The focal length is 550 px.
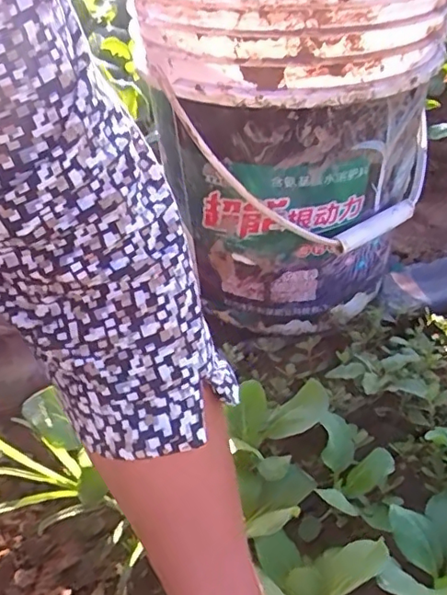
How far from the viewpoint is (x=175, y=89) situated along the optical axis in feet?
1.57

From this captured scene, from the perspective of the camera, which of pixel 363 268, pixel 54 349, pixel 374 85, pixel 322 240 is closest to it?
pixel 54 349

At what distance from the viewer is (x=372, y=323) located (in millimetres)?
642

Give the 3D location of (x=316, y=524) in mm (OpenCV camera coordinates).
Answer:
(80, 193, 478)

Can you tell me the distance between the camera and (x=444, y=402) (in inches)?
21.72

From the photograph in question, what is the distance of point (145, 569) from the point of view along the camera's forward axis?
45.8 cm

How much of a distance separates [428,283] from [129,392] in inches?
20.90

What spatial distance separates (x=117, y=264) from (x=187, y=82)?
261mm

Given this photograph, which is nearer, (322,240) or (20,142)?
(20,142)

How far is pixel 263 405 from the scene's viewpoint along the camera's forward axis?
0.51 m

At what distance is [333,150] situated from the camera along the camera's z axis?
493mm

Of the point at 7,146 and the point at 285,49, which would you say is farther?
the point at 285,49

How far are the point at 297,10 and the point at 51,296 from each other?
288 millimetres

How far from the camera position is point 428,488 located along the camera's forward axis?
47.9 cm

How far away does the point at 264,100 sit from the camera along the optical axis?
44.7 centimetres

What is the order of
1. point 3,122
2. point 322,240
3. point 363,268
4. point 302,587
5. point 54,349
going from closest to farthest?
point 3,122 → point 54,349 → point 302,587 → point 322,240 → point 363,268

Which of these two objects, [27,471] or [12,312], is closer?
[12,312]

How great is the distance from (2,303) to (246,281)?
0.34 m

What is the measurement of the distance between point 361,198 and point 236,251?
0.453 feet

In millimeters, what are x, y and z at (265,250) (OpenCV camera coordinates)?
(43, -49, 569)

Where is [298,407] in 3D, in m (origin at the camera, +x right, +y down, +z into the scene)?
(0.064, 0.094, 0.477)

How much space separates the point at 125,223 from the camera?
26.3 cm

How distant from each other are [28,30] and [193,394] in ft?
0.59
